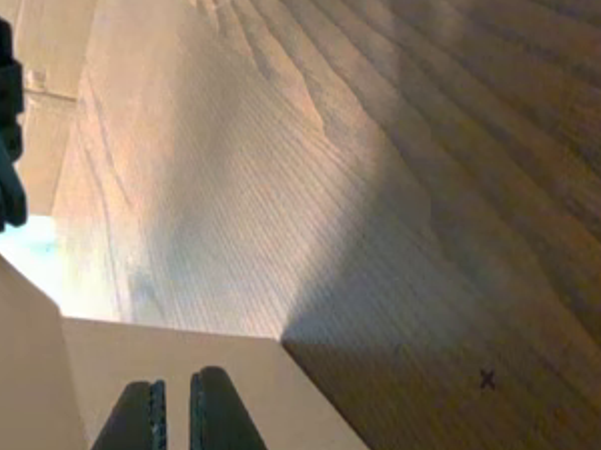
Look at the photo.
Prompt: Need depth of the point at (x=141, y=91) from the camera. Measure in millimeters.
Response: 558

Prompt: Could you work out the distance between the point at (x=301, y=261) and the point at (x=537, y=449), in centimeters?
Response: 12.8

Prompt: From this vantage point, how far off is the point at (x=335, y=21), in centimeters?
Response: 27.8

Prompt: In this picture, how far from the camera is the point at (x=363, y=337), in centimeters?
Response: 24.0

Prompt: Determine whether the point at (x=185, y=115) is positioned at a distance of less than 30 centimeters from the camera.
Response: no

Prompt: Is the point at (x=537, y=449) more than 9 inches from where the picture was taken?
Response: no

